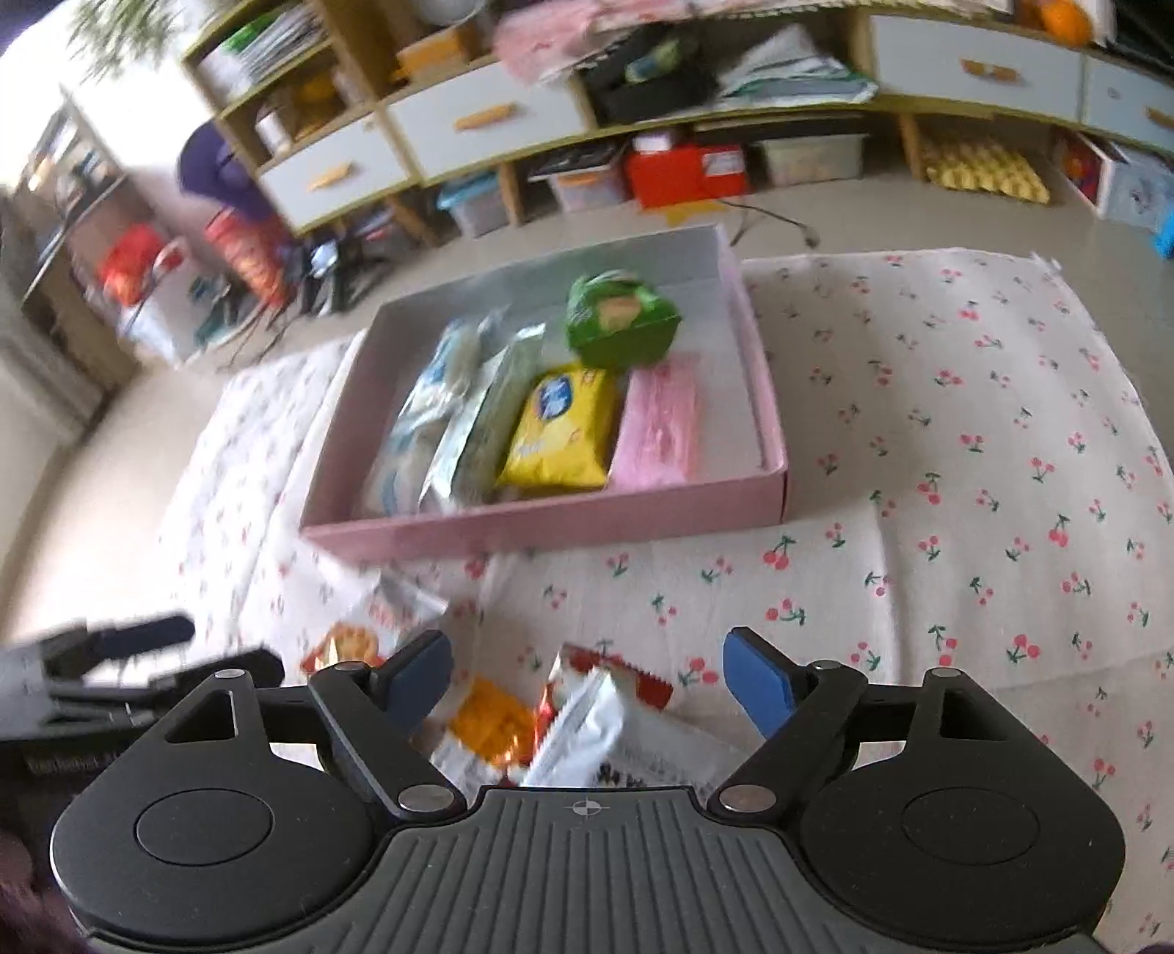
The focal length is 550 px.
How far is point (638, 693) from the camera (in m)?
0.21
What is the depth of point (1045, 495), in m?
0.20
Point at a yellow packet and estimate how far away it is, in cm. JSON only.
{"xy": [564, 428], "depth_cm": 27.3}
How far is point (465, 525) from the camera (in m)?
0.25
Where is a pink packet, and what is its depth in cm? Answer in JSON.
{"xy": [658, 428], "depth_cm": 25.8}
